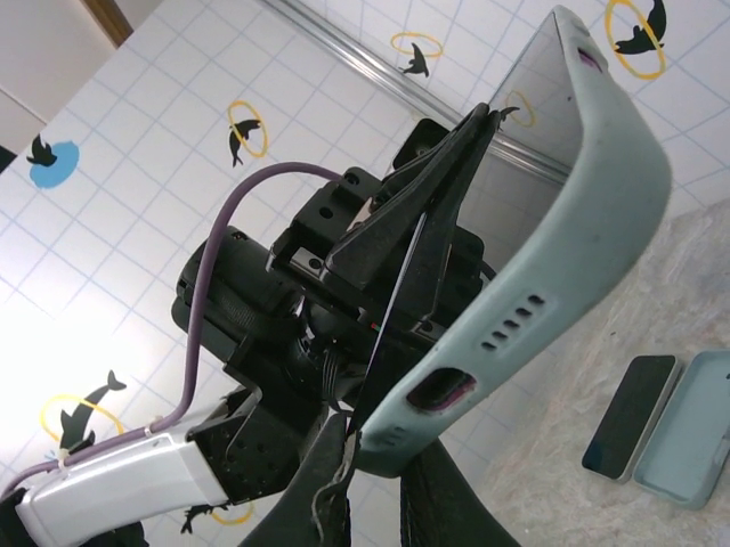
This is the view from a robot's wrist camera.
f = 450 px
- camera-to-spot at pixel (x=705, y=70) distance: 48.1 cm
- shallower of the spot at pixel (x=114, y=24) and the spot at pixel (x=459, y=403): the spot at pixel (x=459, y=403)
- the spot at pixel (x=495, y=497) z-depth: 61.6 cm
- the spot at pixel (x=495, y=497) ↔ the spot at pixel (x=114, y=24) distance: 242.0 cm
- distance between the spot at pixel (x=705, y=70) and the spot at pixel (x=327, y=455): 60.8 cm
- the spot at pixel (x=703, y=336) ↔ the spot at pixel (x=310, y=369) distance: 43.7 cm
